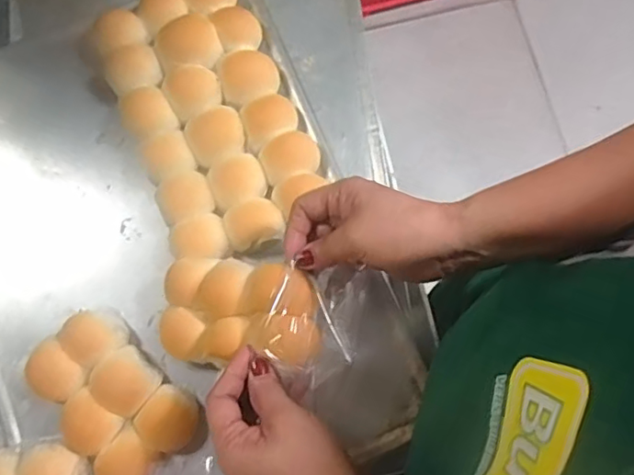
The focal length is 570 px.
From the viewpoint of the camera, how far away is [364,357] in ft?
1.580

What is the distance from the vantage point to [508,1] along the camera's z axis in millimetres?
1322

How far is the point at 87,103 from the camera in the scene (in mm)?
512

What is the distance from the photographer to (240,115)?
0.493 m

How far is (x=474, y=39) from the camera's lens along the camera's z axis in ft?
4.263

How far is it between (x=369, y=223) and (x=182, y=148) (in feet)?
0.656

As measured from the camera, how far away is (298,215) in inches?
16.19

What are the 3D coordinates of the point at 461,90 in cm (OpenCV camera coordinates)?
(31.6, -32.2, 126.9)

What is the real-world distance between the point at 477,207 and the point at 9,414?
394 millimetres

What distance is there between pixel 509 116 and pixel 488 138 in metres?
0.074

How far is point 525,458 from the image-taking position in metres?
0.249

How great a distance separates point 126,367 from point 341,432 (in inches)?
7.12

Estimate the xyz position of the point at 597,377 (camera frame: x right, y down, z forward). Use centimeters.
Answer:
(11.1, 5.5, 23.0)

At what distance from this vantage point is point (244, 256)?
0.483 metres

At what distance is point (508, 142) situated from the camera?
4.122ft

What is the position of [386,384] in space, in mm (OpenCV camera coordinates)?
(57, 122, 474)

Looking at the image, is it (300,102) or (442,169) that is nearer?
(300,102)

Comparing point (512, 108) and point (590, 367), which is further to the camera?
point (512, 108)

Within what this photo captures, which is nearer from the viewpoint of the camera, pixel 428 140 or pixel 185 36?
pixel 185 36

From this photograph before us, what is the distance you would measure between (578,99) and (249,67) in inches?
40.69

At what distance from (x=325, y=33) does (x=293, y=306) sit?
0.891 feet

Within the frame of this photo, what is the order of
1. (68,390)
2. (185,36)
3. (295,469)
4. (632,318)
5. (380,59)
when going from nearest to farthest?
(632,318) < (295,469) < (68,390) < (185,36) < (380,59)

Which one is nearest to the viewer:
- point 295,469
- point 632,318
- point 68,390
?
point 632,318
